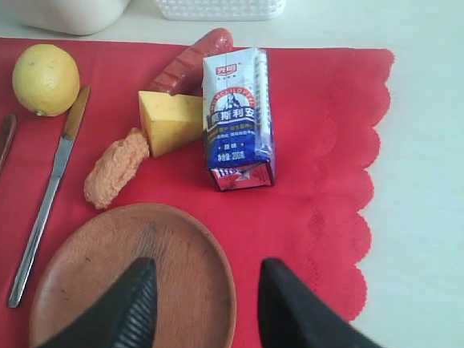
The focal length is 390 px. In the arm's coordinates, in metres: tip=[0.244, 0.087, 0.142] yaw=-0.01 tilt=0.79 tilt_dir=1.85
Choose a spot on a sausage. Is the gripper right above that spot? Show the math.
Sausage: pixel (181, 75)
Going straight down, the gripper lands at: (268, 317)
Gap right in the image ≈ -0.063 m
Gap up in the image ≈ 0.196 m
Image right, in the arm's axes = (cos(yaw), sin(yaw)) = (cos(-0.01), sin(-0.01)) = (1.000, -0.010)
Image up, in the arm's axes = (-sin(yaw), cos(yaw)) = (0.010, 1.000)
Move = gap right × image right + gap up × image up = -0.063 × (1.000, -0.010) + 0.196 × (0.010, 1.000) = (-0.061, 0.197) m
Target = tip + move = (0.244, 0.087) + (-0.061, 0.197) = (0.183, 0.284) m
Length of the move = √((-0.061)² + 0.197²) = 0.206 m
Lined up (within 0.02 m)? 0.206 ≥ 0.02, so no
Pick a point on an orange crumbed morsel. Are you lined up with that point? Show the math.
Orange crumbed morsel: pixel (115, 168)
Going straight down, the gripper lands at: (268, 317)
Gap right in the image ≈ -0.112 m
Gap up in the image ≈ 0.110 m
Image right, in the arm's axes = (cos(yaw), sin(yaw)) = (cos(-0.01), sin(-0.01)) = (1.000, -0.010)
Image up, in the arm's axes = (-sin(yaw), cos(yaw)) = (0.010, 1.000)
Move = gap right × image right + gap up × image up = -0.112 × (1.000, -0.010) + 0.110 × (0.010, 1.000) = (-0.111, 0.111) m
Target = tip + move = (0.244, 0.087) + (-0.111, 0.111) = (0.133, 0.198) m
Length of the move = √((-0.111)² + 0.111²) = 0.157 m
Lined up (within 0.02 m)? 0.157 ≥ 0.02, so no
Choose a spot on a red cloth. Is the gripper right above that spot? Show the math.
Red cloth: pixel (329, 98)
Going straight down, the gripper lands at: (268, 317)
Gap right in the image ≈ 0.056 m
Gap up in the image ≈ 0.168 m
Image right, in the arm's axes = (cos(yaw), sin(yaw)) = (cos(-0.01), sin(-0.01)) = (1.000, -0.010)
Image up, in the arm's axes = (-sin(yaw), cos(yaw)) = (0.010, 1.000)
Move = gap right × image right + gap up × image up = 0.056 × (1.000, -0.010) + 0.168 × (0.010, 1.000) = (0.058, 0.167) m
Target = tip + move = (0.244, 0.087) + (0.058, 0.167) = (0.302, 0.254) m
Length of the move = √(0.058² + 0.167²) = 0.177 m
Lined up (within 0.02 m)? 0.177 ≥ 0.02, so no
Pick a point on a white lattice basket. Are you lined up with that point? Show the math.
White lattice basket: pixel (244, 15)
Going straight down, the gripper lands at: (268, 317)
Gap right in the image ≈ -0.012 m
Gap up in the image ≈ 0.276 m
Image right, in the arm's axes = (cos(yaw), sin(yaw)) = (cos(-0.01), sin(-0.01)) = (1.000, -0.010)
Image up, in the arm's axes = (-sin(yaw), cos(yaw)) = (0.010, 1.000)
Move = gap right × image right + gap up × image up = -0.012 × (1.000, -0.010) + 0.276 × (0.010, 1.000) = (-0.009, 0.276) m
Target = tip + move = (0.244, 0.087) + (-0.009, 0.276) = (0.235, 0.363) m
Length of the move = √((-0.009)² + 0.276²) = 0.276 m
Lined up (within 0.02 m)? 0.276 ≥ 0.02, so no
